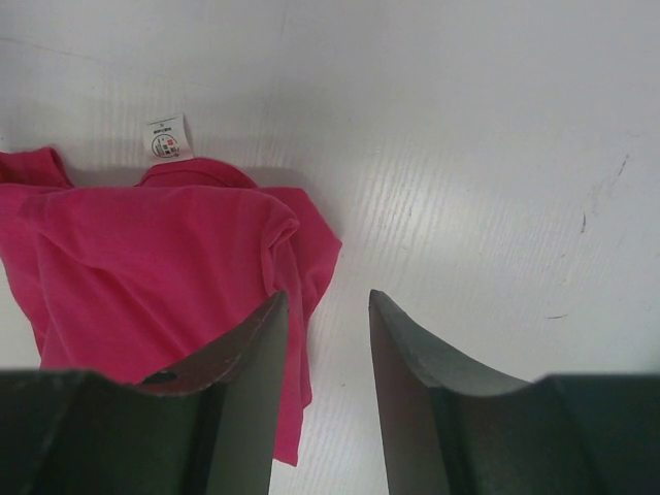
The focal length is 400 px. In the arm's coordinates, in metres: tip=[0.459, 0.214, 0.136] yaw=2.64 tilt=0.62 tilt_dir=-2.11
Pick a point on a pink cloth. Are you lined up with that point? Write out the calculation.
Pink cloth: pixel (129, 277)
Going straight down, the gripper lands at: (325, 239)
Gap right in the picture ~ -0.106 m
Gap up in the picture ~ -0.013 m
Picture right, in the arm's axes = (cos(yaw), sin(yaw)) = (cos(2.64), sin(2.64)) = (-0.877, 0.481)
Picture up, in the arm's axes = (-sin(yaw), cos(yaw)) = (-0.481, -0.877)
Move = gap right * picture right + gap up * picture up = -0.106 * (-0.877, 0.481) + (-0.013) * (-0.481, -0.877) = (0.099, -0.040) m
Goal = tip + move = (0.459, 0.214) + (0.099, -0.040) = (0.558, 0.174) m
Length of the move = sqrt(0.099**2 + (-0.040)**2) = 0.107 m
Lined up (within 0.02 m)? 0.107 >= 0.02, so no
